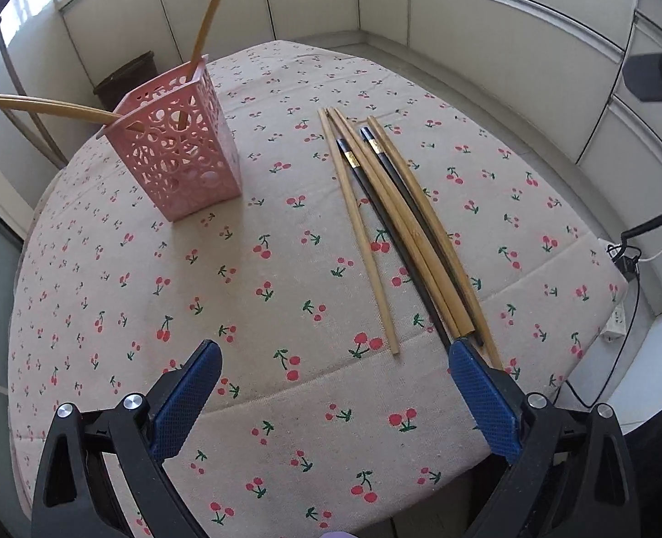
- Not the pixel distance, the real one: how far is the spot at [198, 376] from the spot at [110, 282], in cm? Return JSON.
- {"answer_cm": 17.1}
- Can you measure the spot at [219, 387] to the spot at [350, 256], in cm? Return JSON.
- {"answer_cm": 11.1}
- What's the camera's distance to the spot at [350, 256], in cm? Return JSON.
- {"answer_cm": 17.3}
